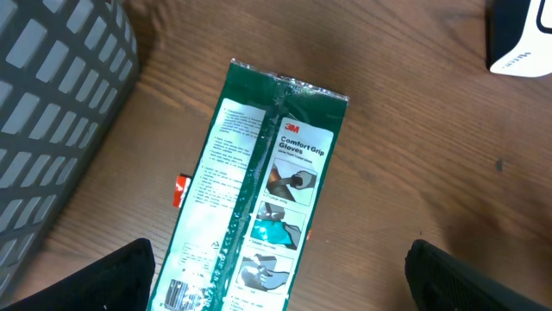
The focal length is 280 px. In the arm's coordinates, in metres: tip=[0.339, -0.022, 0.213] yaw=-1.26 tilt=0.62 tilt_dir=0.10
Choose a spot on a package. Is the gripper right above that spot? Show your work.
Package: at (233, 258)
Spot straight below the gripper: (248, 217)
Gap right in the picture ≈ -0.015 m
Gap up in the picture ≈ -0.041 m
Picture right, in the arm's axes = (cos(yaw), sin(yaw)) = (cos(-1.26), sin(-1.26)) = (0.306, -0.952)
Picture up, in the arm's axes = (-sin(yaw), cos(yaw)) = (0.952, 0.306)
Move = gap right × picture right + gap up × picture up = -0.015 × (0.306, -0.952) + (-0.041) × (0.952, 0.306) = (-0.044, 0.002) m
Target = tip + move = (0.339, -0.022) + (-0.044, 0.002) = (0.295, -0.020) m
Length of the move = √((-0.044)² + 0.002²) = 0.044 m
Lined up (within 0.02 m)? 0.044 ≥ 0.02, so no
